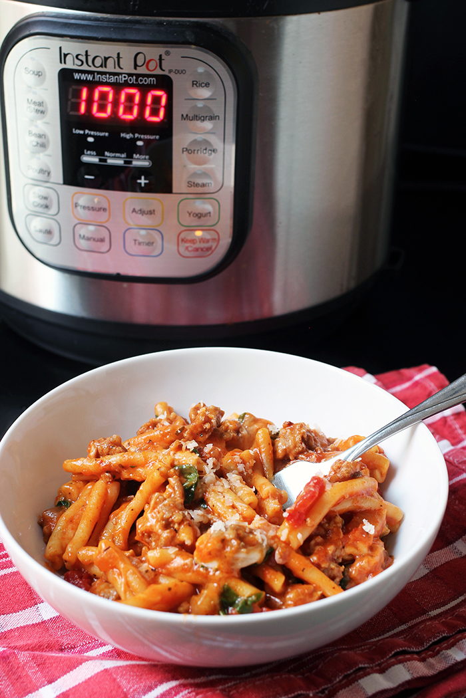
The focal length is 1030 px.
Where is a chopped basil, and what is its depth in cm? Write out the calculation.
Location: (237, 601)
Edge pixels: (220, 601), (260, 599)
Apparent span = sqrt((260 - 220)^2 + (601 - 599)^2) = 40 px
Actual span ≈ 1.6 cm
Depth = focal length * actual span / apparent span = 1030 * 1.6 / 40 = 41.2 cm
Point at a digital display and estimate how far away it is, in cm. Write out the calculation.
Location: (116, 129)
Edge pixels: (80, 71), (152, 191)
Apparent span = sqrt((152 - 80)^2 + (191 - 71)^2) = 140 px
Actual span ≈ 7.1 cm
Depth = focal length * actual span / apparent span = 1030 * 7.1 / 140 = 52.2 cm
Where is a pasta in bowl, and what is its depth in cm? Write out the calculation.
Location: (218, 516)
Edge pixels: (39, 519), (399, 516)
Apparent span = sqrt((399 - 39)^2 + (519 - 516)^2) = 360 px
Actual span ≈ 15.6 cm
Depth = focal length * actual span / apparent span = 1030 * 15.6 / 360 = 44.6 cm
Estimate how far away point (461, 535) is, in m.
0.49
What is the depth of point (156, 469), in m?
0.46
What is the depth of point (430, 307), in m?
0.68
